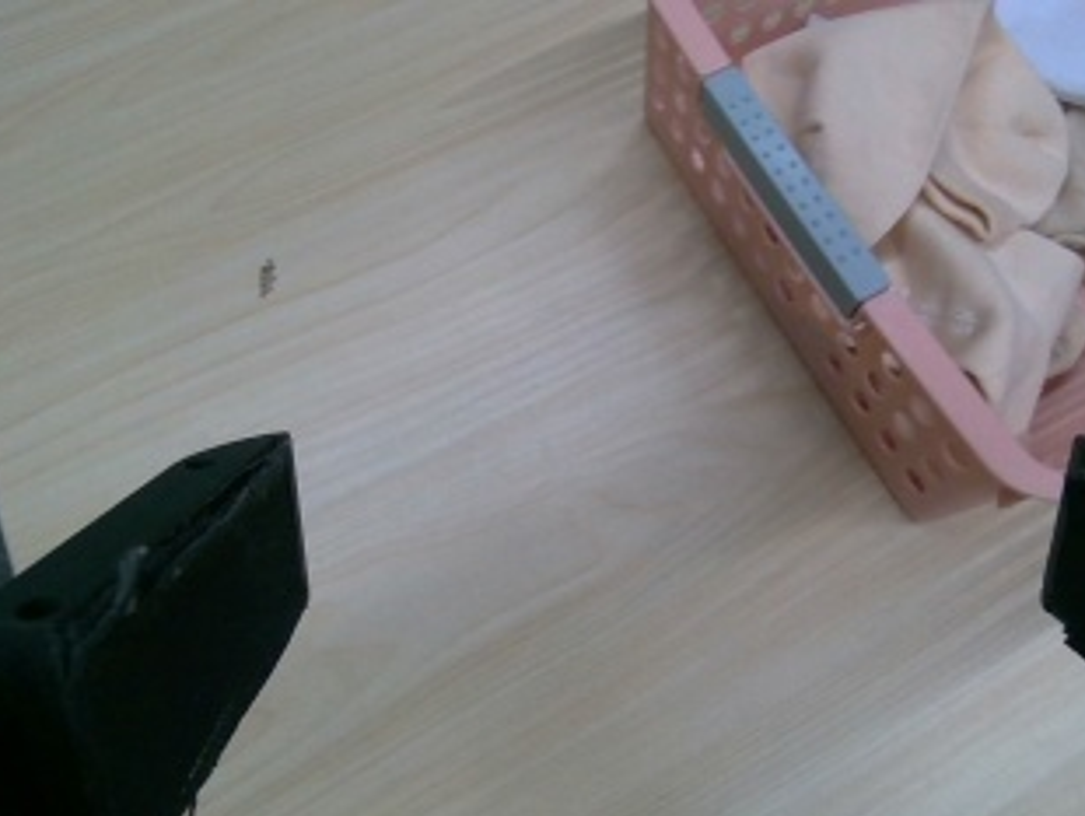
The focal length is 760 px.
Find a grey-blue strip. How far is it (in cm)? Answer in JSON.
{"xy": [813, 222], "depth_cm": 19.7}
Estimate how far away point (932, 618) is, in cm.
24.8
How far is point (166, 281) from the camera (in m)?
0.28
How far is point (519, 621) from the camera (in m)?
0.24
